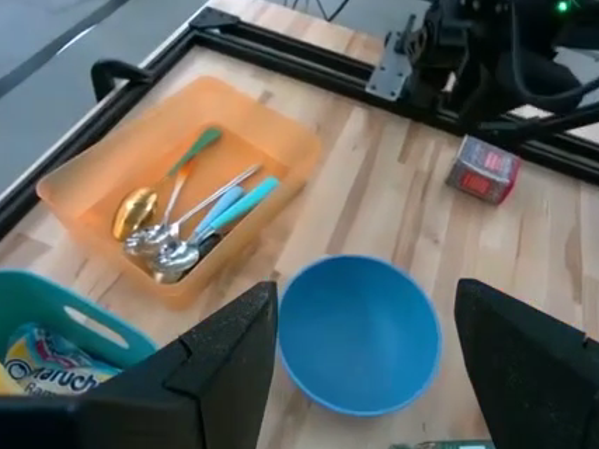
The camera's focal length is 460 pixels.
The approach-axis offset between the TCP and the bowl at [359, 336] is 29.6 cm.
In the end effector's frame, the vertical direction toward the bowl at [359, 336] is down.
